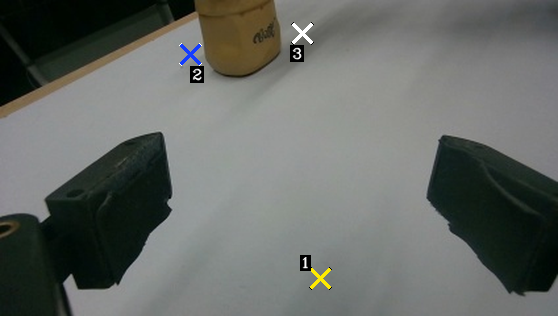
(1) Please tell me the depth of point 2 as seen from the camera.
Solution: Estimated at 14.1 inches.
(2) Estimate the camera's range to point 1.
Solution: 5.4 inches or so.
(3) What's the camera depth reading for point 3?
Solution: 13.8 inches from the camera.
